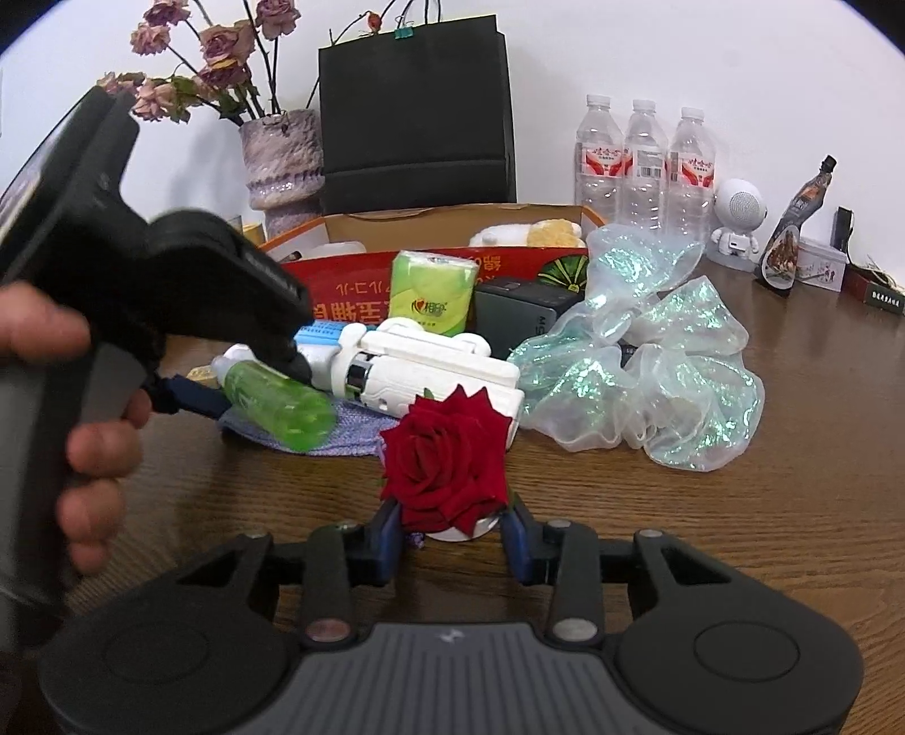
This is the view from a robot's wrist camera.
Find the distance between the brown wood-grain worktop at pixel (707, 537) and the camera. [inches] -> 6 inches.
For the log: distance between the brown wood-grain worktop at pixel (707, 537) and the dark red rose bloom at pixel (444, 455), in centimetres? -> 12 centimetres.
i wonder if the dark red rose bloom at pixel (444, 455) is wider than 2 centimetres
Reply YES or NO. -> YES.
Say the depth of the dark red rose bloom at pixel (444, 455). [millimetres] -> 124 millimetres.
